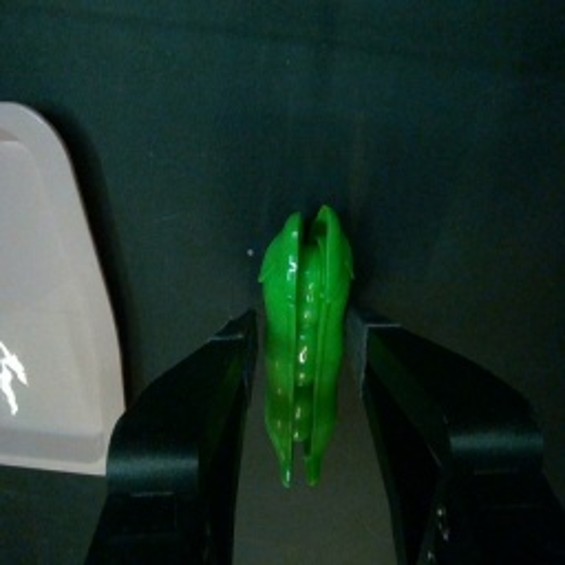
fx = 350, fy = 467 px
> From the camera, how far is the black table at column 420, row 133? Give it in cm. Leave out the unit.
12.8
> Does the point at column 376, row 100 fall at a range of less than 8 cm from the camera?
Nope
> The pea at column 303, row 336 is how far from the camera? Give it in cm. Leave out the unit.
12.7
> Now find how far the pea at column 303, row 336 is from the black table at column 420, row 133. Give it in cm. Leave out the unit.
7.1
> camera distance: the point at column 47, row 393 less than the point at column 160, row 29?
Nope
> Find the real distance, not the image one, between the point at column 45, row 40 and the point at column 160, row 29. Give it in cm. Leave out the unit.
4.7
